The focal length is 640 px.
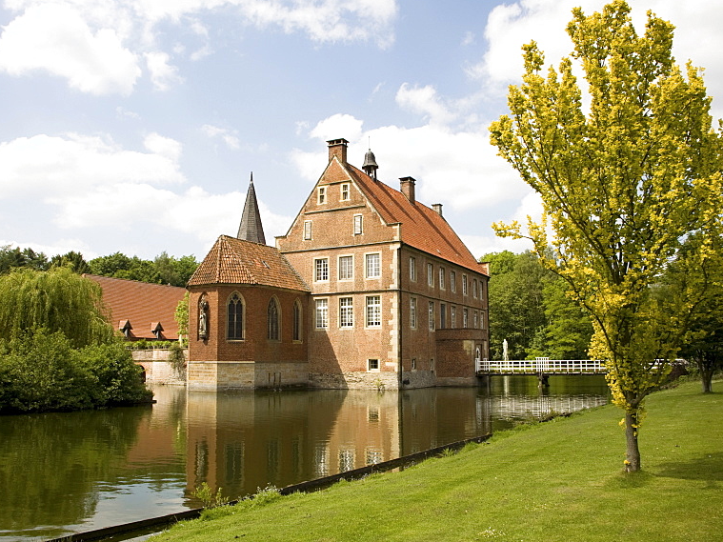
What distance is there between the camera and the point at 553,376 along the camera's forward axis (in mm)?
53948

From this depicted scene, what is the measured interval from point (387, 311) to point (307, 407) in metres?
12.4

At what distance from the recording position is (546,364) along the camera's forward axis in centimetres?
4101

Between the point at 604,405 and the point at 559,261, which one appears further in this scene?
the point at 604,405

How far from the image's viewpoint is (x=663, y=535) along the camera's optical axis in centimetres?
622

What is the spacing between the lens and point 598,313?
28.8 feet

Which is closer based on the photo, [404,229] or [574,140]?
[574,140]

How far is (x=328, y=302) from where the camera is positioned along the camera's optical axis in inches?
1601

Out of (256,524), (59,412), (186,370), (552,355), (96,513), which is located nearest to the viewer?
(256,524)

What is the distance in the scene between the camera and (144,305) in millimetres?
54359

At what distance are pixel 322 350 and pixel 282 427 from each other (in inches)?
804

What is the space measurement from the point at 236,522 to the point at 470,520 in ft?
10.2

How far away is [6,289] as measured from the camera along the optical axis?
2655 cm

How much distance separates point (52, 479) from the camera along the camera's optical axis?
11.8m

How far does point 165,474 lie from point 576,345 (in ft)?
157

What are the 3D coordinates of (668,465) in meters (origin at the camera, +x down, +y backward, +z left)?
(2.87, -9.56, -4.51)

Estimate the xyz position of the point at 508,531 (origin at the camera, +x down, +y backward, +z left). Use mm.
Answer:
(2712, -6658, -1519)

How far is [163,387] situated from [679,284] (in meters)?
36.6

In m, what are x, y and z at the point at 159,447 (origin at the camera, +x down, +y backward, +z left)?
(4.49, -15.97, 5.14)

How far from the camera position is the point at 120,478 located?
39.5 ft

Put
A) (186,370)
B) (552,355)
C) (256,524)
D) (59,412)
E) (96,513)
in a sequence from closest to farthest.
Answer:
(256,524) → (96,513) → (59,412) → (186,370) → (552,355)

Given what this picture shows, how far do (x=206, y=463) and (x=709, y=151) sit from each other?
1104 cm

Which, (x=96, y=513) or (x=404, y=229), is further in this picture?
(x=404, y=229)
